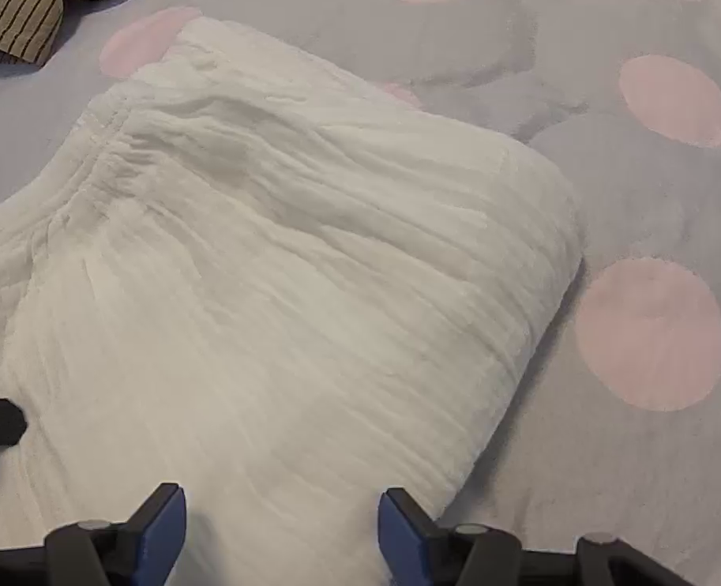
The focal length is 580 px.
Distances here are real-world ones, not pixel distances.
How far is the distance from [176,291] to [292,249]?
1.61 inches

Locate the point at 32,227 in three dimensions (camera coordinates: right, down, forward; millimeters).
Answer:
(-127, -29, 207)

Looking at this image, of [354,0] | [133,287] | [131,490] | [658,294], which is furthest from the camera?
[354,0]

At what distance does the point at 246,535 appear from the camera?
0.448ft

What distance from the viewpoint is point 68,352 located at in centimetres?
18.0

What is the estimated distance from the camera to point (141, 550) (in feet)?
0.280

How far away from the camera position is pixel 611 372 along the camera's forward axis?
8.73 inches

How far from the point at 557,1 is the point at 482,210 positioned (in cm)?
25.0

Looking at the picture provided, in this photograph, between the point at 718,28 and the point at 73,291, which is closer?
the point at 73,291

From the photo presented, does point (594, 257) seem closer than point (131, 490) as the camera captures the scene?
No

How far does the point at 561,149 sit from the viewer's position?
0.277 m

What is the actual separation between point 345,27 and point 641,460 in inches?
11.22

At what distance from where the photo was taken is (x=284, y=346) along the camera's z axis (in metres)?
0.166

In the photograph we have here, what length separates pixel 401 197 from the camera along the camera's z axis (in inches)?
7.02

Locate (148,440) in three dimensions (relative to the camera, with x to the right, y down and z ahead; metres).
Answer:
(-0.060, 0.041, 0.157)

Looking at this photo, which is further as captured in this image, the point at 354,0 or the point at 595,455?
the point at 354,0

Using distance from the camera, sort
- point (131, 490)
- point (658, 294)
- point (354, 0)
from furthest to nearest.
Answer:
point (354, 0)
point (658, 294)
point (131, 490)

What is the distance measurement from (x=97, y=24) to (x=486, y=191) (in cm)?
35.4

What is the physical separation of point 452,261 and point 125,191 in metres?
0.123

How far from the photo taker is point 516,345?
6.76 inches

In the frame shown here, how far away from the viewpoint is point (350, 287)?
0.559ft

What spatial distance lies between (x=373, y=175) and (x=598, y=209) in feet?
0.426

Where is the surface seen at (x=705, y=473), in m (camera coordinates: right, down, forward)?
(0.138, 0.065, 0.198)
